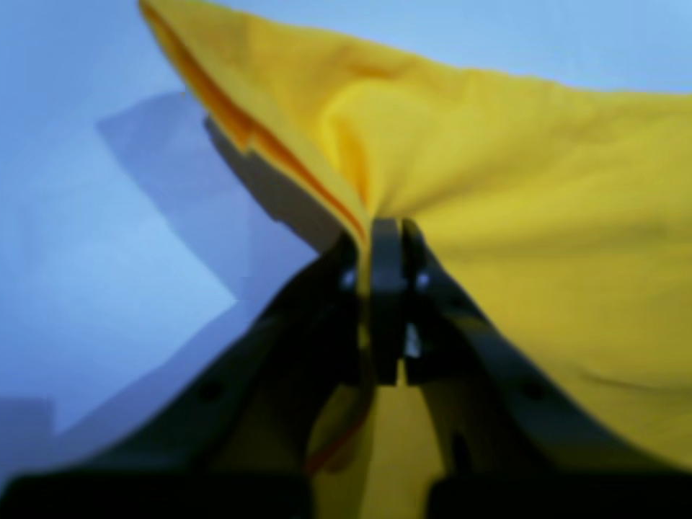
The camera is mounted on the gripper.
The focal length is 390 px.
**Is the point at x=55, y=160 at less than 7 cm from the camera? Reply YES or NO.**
NO

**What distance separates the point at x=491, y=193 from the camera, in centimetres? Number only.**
15.3

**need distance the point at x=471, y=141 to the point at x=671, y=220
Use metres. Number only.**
0.104

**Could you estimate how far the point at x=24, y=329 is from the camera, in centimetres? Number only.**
11.7

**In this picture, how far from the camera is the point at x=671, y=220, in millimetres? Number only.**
166

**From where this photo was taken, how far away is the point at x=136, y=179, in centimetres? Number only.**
12.8

